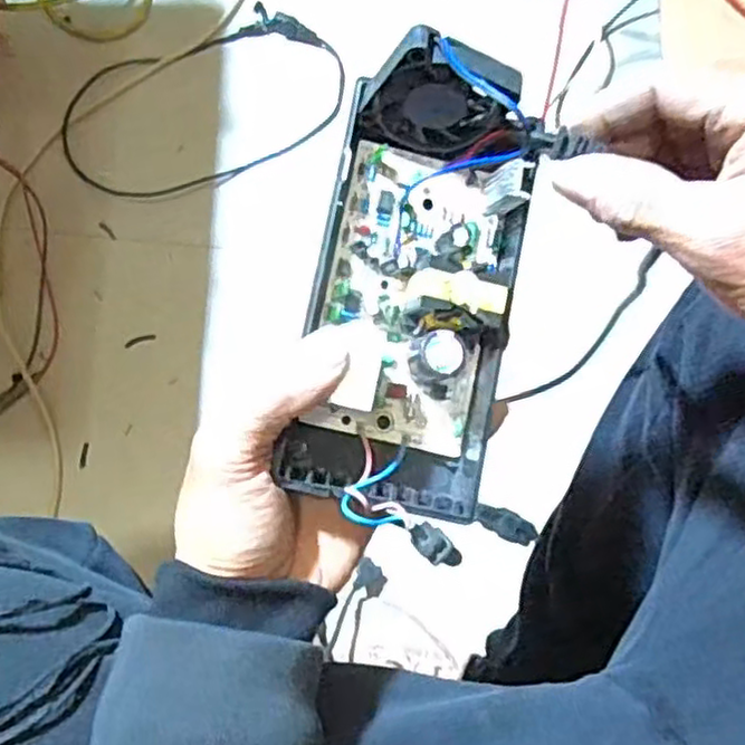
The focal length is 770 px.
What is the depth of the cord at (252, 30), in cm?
95.1
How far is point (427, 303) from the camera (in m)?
0.282
